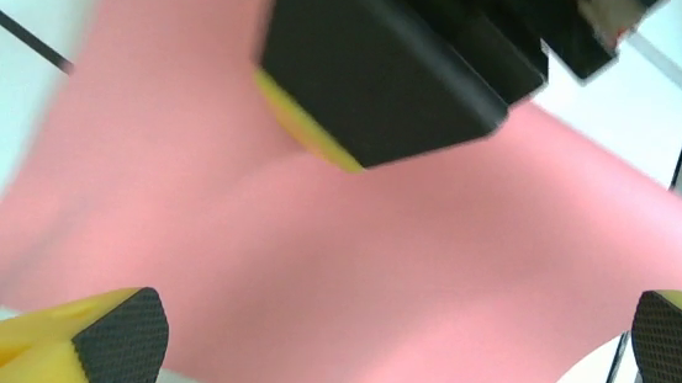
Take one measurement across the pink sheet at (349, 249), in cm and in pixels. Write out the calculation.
Actual size ≈ 20.9 cm
Edge pixels: (69, 79), (559, 377)
Apparent size = √((559 - 69)² + (377 - 79)²) = 574 px
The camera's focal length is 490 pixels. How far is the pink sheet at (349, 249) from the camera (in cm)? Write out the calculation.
Distance = focal length × actual size / apparent size = 490 × 20.9 / 574 = 17.8 cm
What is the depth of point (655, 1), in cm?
7.6
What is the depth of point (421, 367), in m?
0.175
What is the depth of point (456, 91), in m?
0.096
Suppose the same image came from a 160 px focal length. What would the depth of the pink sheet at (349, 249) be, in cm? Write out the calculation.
Distance = focal length × actual size / apparent size = 160 × 20.9 / 574 = 5.8 cm
